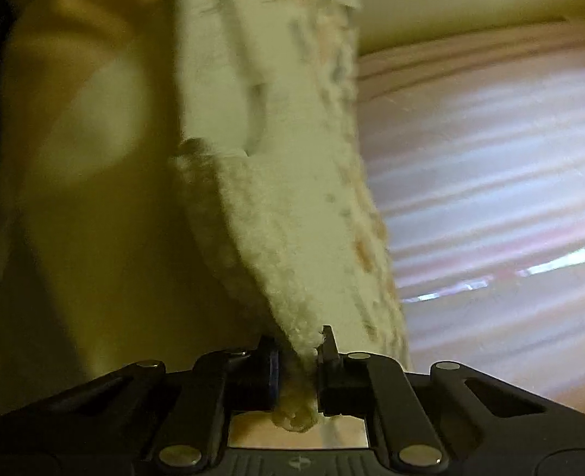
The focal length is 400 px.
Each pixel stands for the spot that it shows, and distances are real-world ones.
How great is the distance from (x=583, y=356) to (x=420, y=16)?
2.092m

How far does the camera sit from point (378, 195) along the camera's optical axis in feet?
7.059

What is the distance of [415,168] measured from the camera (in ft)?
6.943

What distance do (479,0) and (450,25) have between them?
26.4 cm

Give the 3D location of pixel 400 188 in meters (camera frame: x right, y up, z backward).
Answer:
(0.580, 0.267, -2.122)

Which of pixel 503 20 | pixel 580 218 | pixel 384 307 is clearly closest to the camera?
pixel 384 307

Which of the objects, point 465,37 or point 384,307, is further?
point 465,37

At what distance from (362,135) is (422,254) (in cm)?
74.9

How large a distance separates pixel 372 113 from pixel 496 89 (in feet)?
2.504

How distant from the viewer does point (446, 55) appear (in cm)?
213.4

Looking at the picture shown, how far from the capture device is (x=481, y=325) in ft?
6.130

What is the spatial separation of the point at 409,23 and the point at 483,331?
1.769 metres

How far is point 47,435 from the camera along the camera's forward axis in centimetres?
5.5

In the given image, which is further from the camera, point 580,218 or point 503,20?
point 503,20

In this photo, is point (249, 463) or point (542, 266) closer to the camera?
point (249, 463)

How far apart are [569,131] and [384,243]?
1.491 m

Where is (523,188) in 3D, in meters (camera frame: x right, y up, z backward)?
(1.240, 0.271, -1.918)

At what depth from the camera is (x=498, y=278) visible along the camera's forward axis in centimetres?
188.0

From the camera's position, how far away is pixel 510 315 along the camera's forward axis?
1.830 metres

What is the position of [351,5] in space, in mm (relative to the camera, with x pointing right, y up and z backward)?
(257, 1049, -1603)

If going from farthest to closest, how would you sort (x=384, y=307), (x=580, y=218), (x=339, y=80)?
(x=580, y=218) → (x=339, y=80) → (x=384, y=307)

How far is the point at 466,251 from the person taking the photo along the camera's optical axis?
195.9 centimetres

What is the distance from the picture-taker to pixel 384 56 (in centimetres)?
224.0
